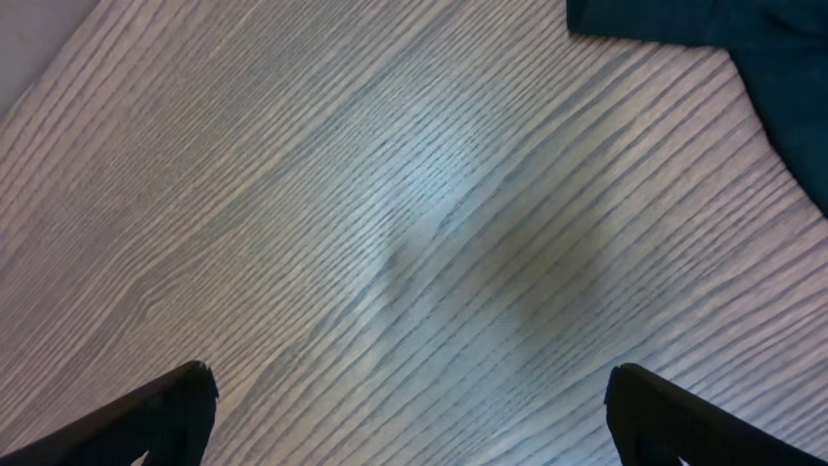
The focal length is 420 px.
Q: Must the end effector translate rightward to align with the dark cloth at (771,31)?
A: Yep
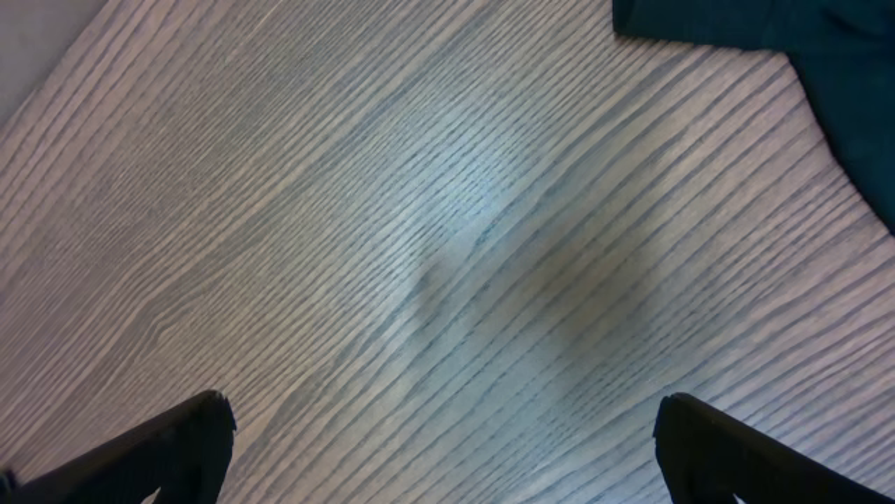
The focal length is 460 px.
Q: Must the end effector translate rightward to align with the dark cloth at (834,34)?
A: Yep
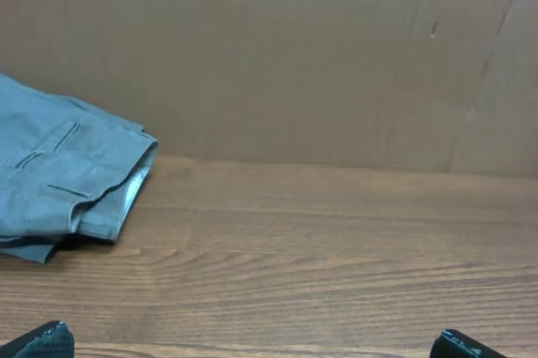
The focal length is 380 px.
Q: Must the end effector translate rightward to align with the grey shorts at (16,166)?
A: Nope
